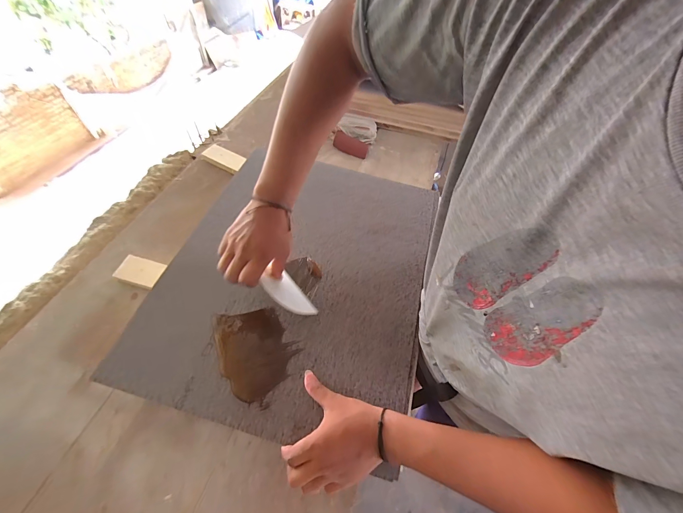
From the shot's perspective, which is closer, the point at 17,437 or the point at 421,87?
the point at 421,87

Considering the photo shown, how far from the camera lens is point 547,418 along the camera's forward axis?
0.229 metres

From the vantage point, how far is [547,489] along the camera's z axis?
25.9 cm

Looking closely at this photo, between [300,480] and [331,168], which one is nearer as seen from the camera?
[300,480]

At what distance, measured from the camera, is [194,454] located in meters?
0.420

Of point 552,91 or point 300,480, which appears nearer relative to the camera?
point 552,91

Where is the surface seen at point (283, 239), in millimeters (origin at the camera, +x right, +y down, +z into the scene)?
(-83, -23, 418)

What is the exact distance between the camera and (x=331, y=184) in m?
0.627

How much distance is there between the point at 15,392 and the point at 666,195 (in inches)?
29.32

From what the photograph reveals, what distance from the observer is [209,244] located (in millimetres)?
508

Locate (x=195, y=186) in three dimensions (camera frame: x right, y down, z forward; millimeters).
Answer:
(-344, -166, 695)

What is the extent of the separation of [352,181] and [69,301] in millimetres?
564

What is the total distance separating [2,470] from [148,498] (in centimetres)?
20.7

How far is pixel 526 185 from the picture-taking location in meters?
0.207

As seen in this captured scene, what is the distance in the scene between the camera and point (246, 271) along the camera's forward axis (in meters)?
0.378

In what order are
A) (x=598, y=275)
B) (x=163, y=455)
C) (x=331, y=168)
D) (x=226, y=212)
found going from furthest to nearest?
(x=331, y=168) → (x=226, y=212) → (x=163, y=455) → (x=598, y=275)

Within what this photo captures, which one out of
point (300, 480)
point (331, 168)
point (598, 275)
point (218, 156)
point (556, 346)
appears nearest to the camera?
point (598, 275)

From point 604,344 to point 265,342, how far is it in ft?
1.280

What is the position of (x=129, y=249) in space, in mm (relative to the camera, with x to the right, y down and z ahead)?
(-420, -15, 582)

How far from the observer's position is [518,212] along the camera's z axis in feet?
0.703

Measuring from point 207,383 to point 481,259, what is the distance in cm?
38.3

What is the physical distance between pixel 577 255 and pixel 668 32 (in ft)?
0.377

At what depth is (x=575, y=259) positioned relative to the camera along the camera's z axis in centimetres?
18.6
